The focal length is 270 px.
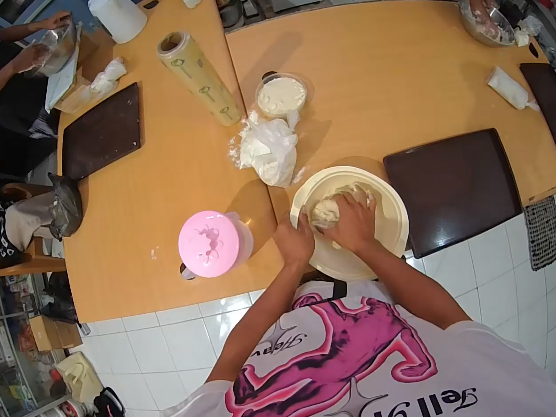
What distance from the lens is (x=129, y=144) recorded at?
0.695 m

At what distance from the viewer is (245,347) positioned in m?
0.352

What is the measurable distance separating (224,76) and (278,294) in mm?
584

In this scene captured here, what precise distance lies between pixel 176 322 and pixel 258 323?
1.188m

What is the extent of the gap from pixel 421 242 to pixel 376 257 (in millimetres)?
180

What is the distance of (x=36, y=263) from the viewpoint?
1.081m

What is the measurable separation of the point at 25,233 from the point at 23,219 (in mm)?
135

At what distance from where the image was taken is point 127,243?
2.187ft

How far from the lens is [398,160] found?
1.900 feet

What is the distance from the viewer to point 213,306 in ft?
4.452

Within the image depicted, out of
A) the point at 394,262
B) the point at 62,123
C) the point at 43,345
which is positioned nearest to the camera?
the point at 394,262

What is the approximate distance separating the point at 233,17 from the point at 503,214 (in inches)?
64.63

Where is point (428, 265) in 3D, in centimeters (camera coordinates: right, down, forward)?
(77.8, 27.9, 123.5)

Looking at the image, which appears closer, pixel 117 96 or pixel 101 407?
pixel 117 96

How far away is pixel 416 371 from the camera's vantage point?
0.635ft

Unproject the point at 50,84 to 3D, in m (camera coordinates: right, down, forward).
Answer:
(-0.798, -0.462, 0.640)

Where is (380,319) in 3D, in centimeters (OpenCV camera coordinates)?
(13.1, 13.8, 30.8)

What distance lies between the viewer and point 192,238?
1.534 ft

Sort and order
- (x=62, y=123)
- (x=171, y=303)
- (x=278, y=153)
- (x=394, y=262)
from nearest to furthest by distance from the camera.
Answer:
(x=394, y=262) < (x=278, y=153) < (x=171, y=303) < (x=62, y=123)

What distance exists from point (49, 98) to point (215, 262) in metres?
0.847

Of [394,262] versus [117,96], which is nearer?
[394,262]

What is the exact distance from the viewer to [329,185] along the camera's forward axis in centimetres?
60.3

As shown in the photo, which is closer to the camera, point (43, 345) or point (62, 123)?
point (62, 123)
